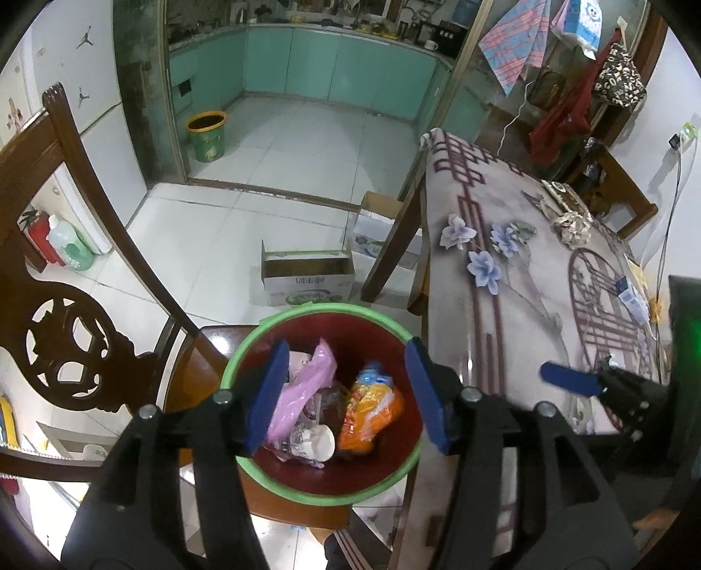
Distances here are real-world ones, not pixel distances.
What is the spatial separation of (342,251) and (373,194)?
33.0cm

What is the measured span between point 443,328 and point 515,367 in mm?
102

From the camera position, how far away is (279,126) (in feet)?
5.81

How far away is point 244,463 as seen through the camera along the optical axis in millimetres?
208

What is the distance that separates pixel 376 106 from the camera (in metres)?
2.11

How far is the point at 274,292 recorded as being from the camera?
3.077 ft

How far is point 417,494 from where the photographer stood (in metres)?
0.19

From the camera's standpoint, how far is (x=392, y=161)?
174.9cm

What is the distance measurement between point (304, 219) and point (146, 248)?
81.6cm

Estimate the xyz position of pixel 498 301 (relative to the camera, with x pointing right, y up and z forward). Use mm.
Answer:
(186, -33, 297)

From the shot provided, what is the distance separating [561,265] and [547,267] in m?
0.06

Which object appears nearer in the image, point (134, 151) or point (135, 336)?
point (135, 336)

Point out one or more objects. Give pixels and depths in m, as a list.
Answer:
- paper cup [318, 443]: 0.283 m
- table [526, 316]: 0.294 m
- green bucket [207, 136]: 1.282 m
- pink plastic bag [302, 386]: 0.305 m
- orange wrapper [370, 410]: 0.296 m

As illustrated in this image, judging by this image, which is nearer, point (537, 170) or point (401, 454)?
point (401, 454)

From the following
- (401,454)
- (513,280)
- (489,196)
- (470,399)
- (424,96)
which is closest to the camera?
(470,399)

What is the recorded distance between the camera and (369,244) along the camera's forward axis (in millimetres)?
1178

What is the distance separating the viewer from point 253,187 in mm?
1355

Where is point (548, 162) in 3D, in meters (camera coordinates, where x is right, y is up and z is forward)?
(0.910, 0.516, 0.901)
